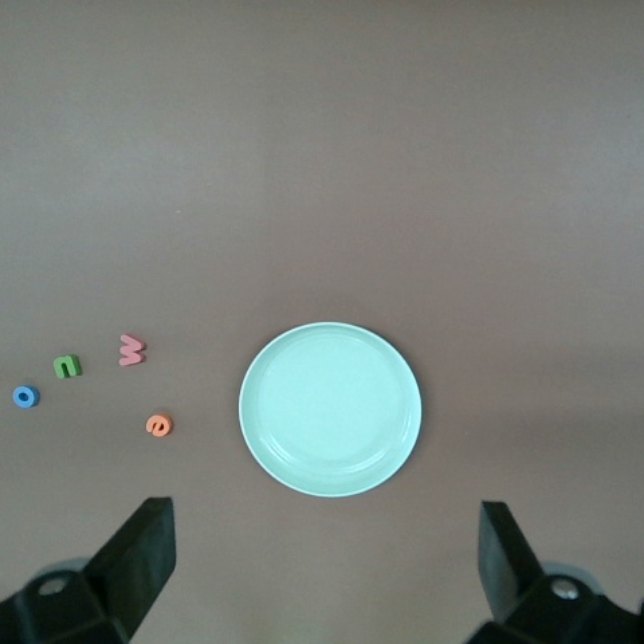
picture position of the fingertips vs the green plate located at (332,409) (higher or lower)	Lower.
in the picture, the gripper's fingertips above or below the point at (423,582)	Above.
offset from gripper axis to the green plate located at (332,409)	Left by 0.9 in / down by 3.3 in.
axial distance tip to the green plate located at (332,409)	16.2 in.
